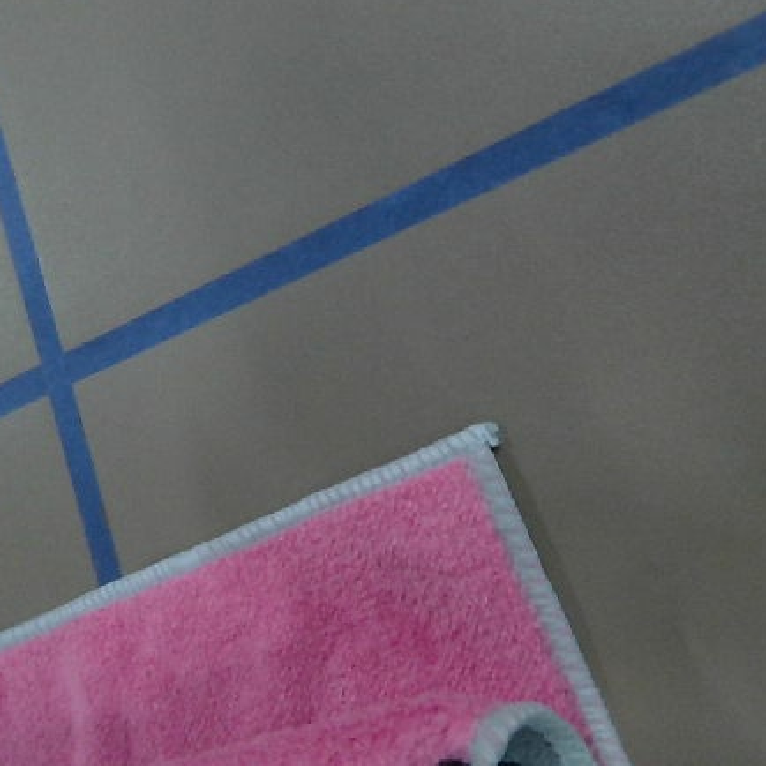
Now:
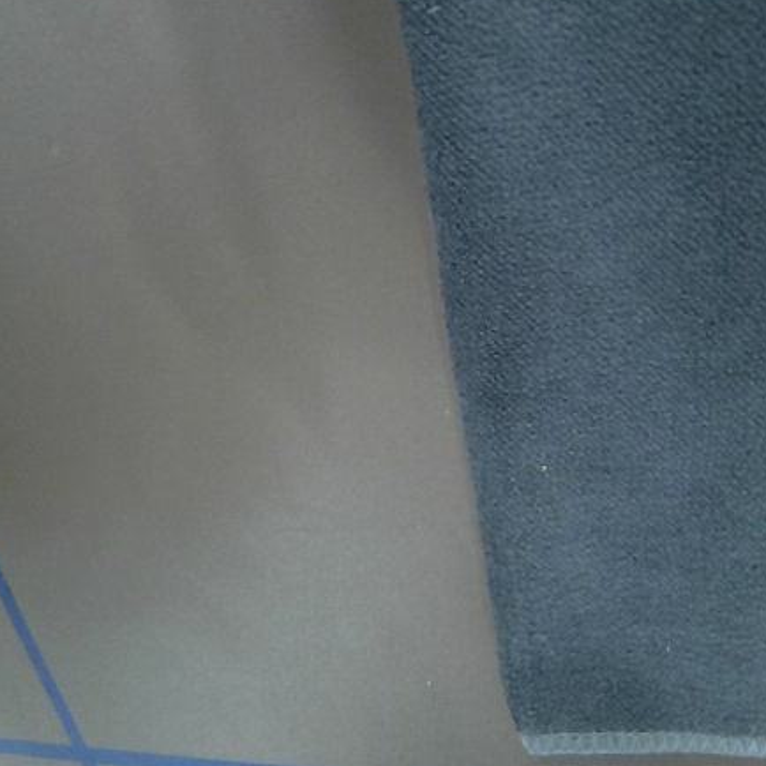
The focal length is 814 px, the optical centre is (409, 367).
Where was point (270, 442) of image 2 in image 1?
out of view
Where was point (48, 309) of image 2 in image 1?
out of view
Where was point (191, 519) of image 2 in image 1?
out of view
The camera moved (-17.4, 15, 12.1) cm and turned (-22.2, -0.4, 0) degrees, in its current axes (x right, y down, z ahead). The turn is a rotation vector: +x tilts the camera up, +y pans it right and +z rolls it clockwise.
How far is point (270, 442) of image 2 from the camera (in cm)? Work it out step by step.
In image 1: out of view, so can't triangulate
Depth ≈ 28.1 cm
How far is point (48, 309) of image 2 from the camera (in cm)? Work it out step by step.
In image 1: out of view, so can't triangulate
Depth ≈ 30.2 cm
